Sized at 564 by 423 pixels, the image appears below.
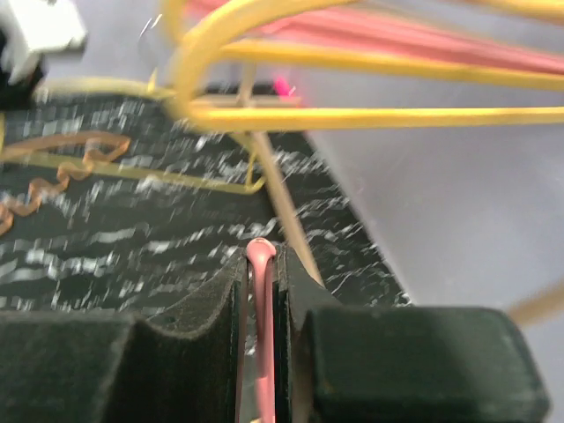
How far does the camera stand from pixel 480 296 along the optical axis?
0.469 metres

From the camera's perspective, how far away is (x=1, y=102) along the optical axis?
0.358m

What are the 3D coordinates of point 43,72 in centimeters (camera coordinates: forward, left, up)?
(33.6, 23.4, 13.9)

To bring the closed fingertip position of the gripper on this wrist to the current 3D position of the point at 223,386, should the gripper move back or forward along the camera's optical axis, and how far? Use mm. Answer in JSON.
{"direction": "back", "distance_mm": 75}

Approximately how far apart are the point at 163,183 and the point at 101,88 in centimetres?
27.8

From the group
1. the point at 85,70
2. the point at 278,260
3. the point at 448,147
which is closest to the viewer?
the point at 278,260

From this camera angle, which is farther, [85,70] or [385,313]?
[85,70]

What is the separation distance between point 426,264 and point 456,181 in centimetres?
14.4

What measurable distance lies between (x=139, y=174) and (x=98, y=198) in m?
0.079

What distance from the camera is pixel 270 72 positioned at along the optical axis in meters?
0.841

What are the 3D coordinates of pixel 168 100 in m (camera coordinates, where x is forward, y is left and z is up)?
(0.722, 0.238, 0.240)

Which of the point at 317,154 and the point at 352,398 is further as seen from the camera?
the point at 317,154

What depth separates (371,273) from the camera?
585 millimetres

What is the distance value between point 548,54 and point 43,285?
0.652m

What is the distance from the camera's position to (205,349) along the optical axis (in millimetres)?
56

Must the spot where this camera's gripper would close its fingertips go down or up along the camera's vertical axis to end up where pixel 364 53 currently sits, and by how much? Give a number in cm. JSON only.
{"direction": "up", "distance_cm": 12.1}

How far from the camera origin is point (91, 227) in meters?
0.515

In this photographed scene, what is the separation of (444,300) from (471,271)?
7.3 cm

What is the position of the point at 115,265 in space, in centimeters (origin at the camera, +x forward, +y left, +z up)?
(48.9, 23.7, -7.2)

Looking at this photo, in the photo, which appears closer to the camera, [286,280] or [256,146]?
[286,280]

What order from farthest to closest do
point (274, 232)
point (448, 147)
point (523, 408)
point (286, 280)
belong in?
point (274, 232)
point (448, 147)
point (286, 280)
point (523, 408)

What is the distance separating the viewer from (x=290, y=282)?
0.325 feet

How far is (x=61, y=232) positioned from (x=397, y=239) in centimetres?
52.8

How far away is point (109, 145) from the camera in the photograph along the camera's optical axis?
2.011 ft

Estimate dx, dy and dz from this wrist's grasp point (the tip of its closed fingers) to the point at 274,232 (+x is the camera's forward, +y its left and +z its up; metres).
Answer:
(0.439, 0.006, -0.013)

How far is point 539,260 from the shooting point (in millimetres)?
393

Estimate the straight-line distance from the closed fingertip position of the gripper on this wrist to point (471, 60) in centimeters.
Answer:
21.1
